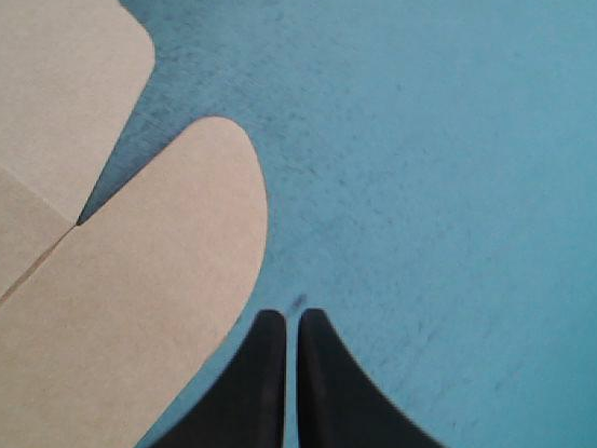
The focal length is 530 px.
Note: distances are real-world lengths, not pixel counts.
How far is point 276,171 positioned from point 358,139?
0.180ft

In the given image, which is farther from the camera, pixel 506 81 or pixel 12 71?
pixel 506 81

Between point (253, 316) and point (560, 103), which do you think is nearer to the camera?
point (253, 316)

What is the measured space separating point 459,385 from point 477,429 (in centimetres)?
3.2

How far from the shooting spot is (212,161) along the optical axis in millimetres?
291

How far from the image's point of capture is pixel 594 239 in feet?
1.25

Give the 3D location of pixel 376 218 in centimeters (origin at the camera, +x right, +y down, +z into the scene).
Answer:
(4.7, -0.3, 32.7)

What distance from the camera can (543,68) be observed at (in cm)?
35.9

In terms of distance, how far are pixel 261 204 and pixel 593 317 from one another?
0.825ft

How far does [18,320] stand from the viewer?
265mm

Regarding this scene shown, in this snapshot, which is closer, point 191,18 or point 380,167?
point 191,18

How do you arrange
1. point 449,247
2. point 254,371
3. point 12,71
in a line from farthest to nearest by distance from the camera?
point 449,247, point 12,71, point 254,371

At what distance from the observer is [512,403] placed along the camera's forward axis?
364 mm

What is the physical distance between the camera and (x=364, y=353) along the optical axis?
329 mm

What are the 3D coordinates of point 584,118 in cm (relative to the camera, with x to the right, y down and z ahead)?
(19.5, -7.3, 37.2)

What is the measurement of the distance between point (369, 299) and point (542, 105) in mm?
176

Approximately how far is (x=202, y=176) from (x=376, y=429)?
23.1cm

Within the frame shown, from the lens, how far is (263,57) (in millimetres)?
296

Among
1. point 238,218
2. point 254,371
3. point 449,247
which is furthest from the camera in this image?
point 449,247

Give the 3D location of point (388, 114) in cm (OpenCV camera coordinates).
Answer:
(5.4, -6.6, 32.4)

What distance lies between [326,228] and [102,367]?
144 mm

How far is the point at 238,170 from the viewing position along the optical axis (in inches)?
11.67

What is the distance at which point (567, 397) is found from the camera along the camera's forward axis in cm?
37.8
